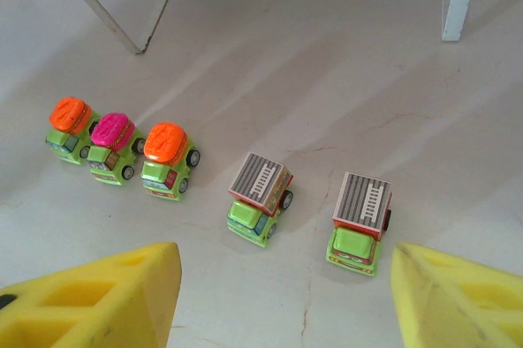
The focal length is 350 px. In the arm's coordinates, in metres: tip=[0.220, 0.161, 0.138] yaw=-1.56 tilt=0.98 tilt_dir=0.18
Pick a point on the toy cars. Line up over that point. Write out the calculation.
Toy cars: pixel (257, 199)
Where the gripper would land: (336, 293)
Error right in the image: about -0.039 m
Error up in the image: about 0.048 m
Image right, in the arm's axes = (cos(yaw), sin(yaw)) = (cos(-1.56), sin(-1.56)) = (0.011, -1.000)
Image up, in the arm's axes = (-sin(yaw), cos(yaw)) = (1.000, 0.011)
Move = error right * image right + error up * image up = -0.039 * (0.011, -1.000) + 0.048 * (1.000, 0.011) = (0.048, 0.040) m
New position = tip + move = (0.220, 0.161) + (0.048, 0.040) = (0.268, 0.201) m
Distance to move = sqrt(0.048^2 + 0.040^2) = 0.062 m
Lined up before the move (within 0.02 m)? 0.062 >= 0.02, so no
